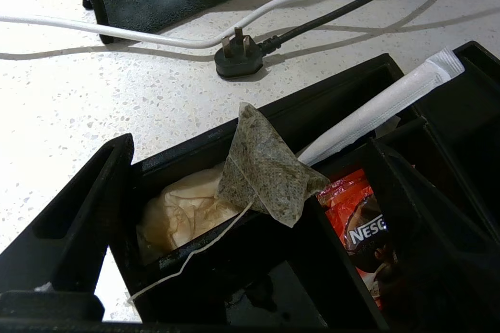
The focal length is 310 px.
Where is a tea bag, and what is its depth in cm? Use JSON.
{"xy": [265, 175], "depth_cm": 11.4}
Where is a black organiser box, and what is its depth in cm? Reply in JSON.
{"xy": [273, 279], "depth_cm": 18.4}
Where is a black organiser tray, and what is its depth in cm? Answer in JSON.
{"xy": [50, 260], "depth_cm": 6.9}
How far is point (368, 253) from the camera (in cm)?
16.5
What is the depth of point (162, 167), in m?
0.126
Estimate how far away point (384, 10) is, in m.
0.325
